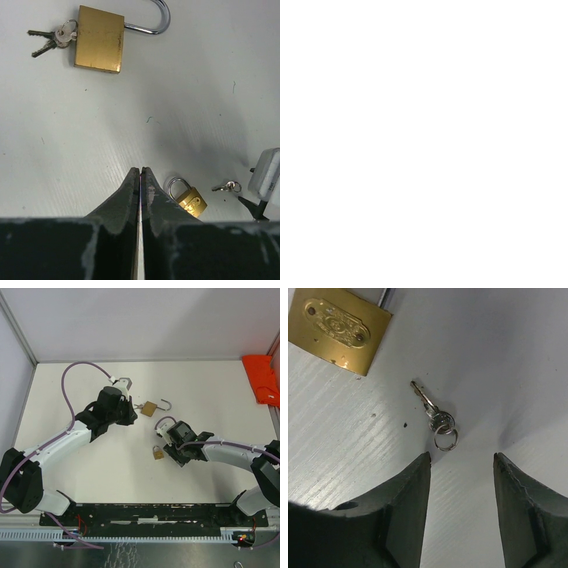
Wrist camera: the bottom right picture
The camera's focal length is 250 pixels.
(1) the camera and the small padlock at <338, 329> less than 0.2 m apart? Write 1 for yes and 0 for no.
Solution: 1
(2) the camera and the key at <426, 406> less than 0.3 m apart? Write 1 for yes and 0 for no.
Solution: 1
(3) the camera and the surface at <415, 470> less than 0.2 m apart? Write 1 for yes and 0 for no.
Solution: 1
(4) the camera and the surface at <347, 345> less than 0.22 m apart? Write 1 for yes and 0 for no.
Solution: 1
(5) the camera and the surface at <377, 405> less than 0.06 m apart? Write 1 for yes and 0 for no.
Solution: 0
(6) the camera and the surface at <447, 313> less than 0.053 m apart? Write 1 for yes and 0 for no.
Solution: 0
